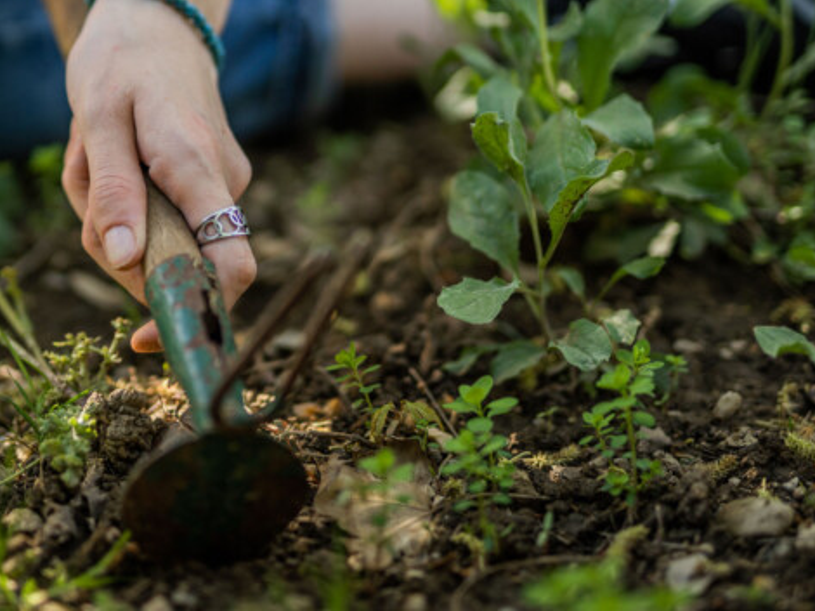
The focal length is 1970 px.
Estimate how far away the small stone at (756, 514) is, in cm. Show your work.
Edge pixels: (717, 519), (795, 515)
Actual size ≈ 2.6 cm
Size in pixels = √((795 - 717)² + (519 - 515)²) = 78 px
Depth = focal length × actual size / size in pixels = 1970 × 2.6 / 78 = 65.7 cm
